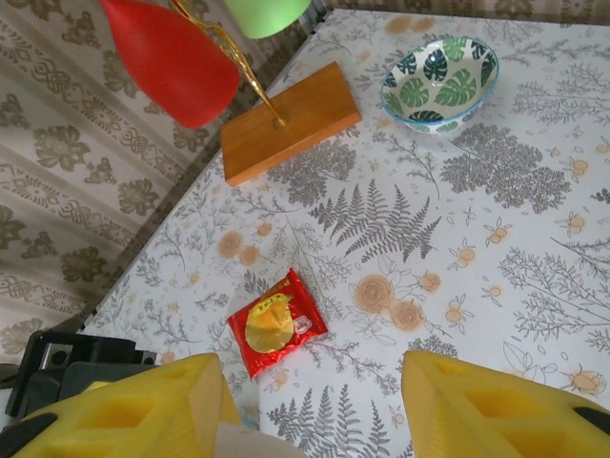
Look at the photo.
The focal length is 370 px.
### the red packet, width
7.0 cm

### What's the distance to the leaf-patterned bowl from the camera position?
44.5 cm

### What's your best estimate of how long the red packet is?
9.9 cm

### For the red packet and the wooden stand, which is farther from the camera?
the wooden stand

